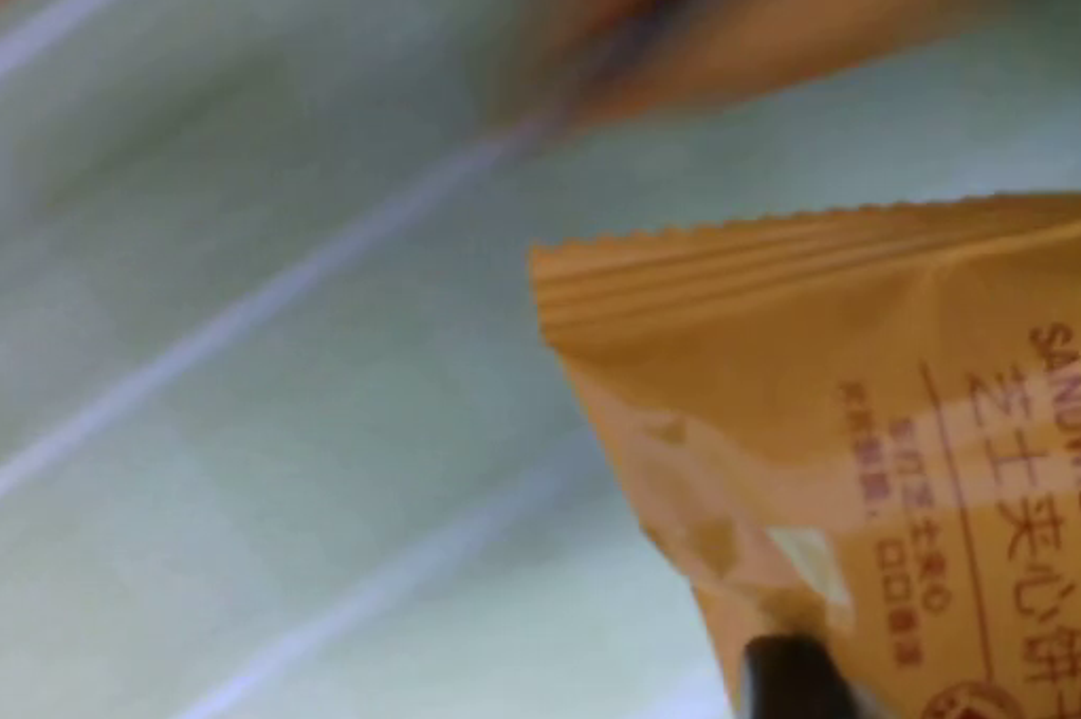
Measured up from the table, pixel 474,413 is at 0 millimeters.
